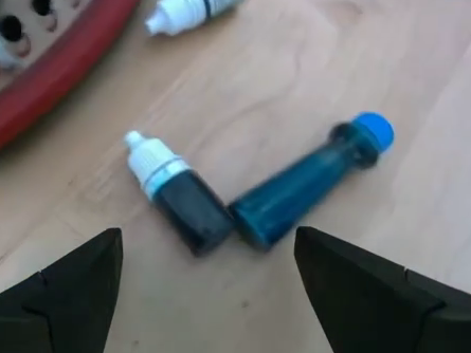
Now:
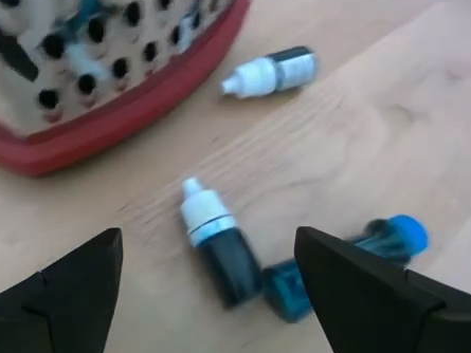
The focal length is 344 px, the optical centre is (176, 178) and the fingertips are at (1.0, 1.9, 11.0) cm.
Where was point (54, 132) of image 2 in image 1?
out of view
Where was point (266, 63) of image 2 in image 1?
out of view
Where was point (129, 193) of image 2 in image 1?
[77, 164]
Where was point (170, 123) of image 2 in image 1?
[103, 77]
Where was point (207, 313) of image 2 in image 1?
[180, 264]
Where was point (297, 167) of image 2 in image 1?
[248, 91]
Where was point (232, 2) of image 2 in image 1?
out of view
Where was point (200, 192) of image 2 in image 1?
[144, 143]
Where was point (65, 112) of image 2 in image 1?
out of view
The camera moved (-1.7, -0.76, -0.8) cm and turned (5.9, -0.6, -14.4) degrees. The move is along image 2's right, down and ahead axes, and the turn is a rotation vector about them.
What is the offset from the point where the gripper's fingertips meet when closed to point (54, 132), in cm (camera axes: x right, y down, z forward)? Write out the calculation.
Same point in image 1: out of view, so can't triangulate
Depth by eye ≈ 11.6 cm
Right of the camera = (x − centre x) × depth ÷ focal length = (54 − 176) × 11.6 ÷ 344 = -4.1 cm
Down from the camera = (y − centre y) × depth ÷ focal length = (132 − 178) × 11.6 ÷ 344 = -1.6 cm
Offset = (right, down, depth) − fingertips = (-4.1, -1.6, 11.6) − (1.0, 1.9, 11.0) = (-5.1, -3.5, 0.6) cm
Between the fingers? no
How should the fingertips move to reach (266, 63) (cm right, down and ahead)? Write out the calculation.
Same point in image 1: out of view, so can't triangulate
Depth by eye ≈ 15.7 cm
Right of the camera = (x − centre x) × depth ÷ focal length = (266 − 176) × 15.7 ÷ 344 = 4.1 cm
Down from the camera = (y − centre y) × depth ÷ focal length = (63 − 178) × 15.7 ÷ 344 = -5.2 cm
Offset = (right, down, depth) − fingertips = (4.1, -5.2, 15.7) − (1.0, 1.9, 11.0) = (3.1, -7.1, 4.7) cm
Between the fingers? no
